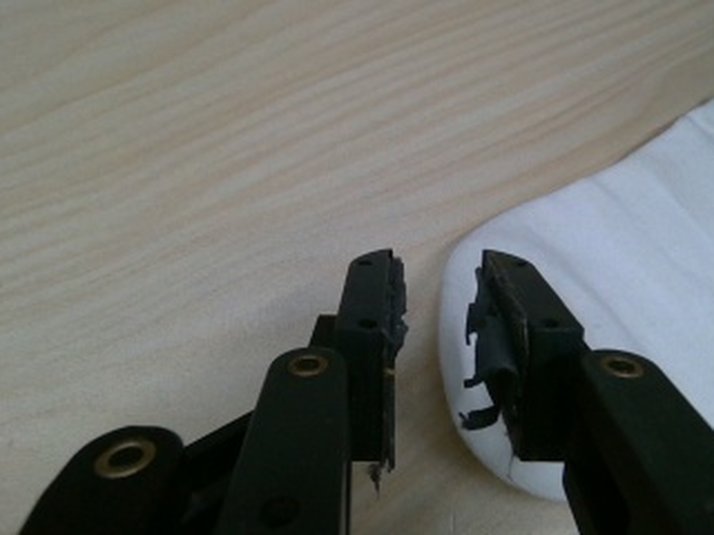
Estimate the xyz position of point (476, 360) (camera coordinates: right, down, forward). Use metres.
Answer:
(0.022, 0.017, 0.086)

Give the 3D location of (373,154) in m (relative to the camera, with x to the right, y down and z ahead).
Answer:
(0.005, -0.035, 0.151)

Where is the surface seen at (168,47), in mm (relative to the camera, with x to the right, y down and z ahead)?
(-61, -72, 163)

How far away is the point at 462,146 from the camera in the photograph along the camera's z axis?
0.156 metres

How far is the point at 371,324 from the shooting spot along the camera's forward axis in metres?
0.079

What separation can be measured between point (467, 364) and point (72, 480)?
8.7cm

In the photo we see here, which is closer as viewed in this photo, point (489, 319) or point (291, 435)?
point (291, 435)

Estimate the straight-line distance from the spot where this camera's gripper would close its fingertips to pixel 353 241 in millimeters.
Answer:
35

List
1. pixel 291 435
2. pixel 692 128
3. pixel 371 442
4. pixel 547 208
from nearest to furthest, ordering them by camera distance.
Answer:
pixel 291 435
pixel 371 442
pixel 547 208
pixel 692 128

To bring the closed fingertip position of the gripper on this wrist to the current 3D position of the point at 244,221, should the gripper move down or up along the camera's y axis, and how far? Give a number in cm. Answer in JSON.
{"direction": "up", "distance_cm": 2.0}

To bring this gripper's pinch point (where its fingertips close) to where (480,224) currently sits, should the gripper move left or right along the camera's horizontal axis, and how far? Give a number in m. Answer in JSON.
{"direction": "right", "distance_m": 0.018}

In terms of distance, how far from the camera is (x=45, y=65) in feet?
0.511

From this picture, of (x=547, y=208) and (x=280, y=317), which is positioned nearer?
(x=280, y=317)

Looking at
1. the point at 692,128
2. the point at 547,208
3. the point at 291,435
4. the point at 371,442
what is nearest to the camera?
the point at 291,435

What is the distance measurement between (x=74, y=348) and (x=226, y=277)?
3.8 centimetres

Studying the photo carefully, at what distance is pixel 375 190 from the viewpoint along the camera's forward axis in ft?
0.477

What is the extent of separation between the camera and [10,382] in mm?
116

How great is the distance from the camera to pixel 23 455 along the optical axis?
4.32 inches

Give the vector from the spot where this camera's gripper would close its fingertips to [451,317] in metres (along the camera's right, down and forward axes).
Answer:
(0.006, 0.006, 0.012)

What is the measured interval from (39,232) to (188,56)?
73 millimetres

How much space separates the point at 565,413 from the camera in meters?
0.074

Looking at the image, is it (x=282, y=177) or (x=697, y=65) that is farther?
(x=697, y=65)

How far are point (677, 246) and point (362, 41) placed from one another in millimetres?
127

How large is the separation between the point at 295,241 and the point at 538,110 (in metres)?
0.099

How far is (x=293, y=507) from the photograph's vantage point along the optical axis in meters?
0.050

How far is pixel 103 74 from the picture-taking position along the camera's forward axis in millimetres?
156

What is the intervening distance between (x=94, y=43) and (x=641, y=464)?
0.185m
